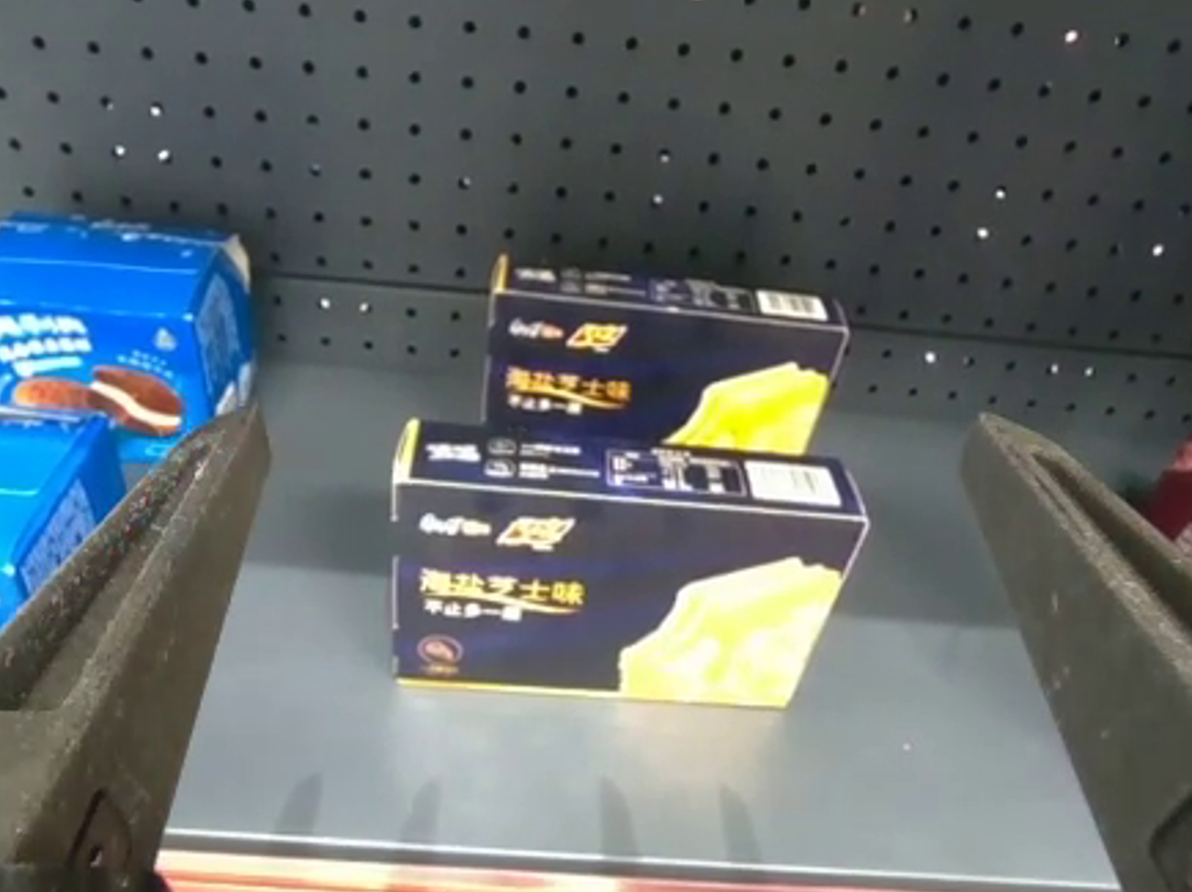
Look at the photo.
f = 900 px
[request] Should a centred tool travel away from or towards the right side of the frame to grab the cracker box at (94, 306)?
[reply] away from
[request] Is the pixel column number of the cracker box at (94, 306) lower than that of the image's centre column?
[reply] yes
